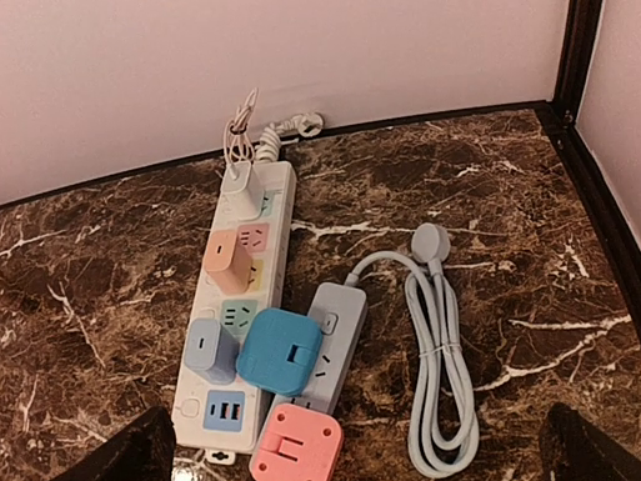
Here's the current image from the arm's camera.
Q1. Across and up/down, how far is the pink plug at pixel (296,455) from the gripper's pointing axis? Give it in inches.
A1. Move the gripper 1.7 inches left and 7.0 inches down.

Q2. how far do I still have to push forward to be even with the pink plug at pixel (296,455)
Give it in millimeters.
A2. It's 107 millimeters.

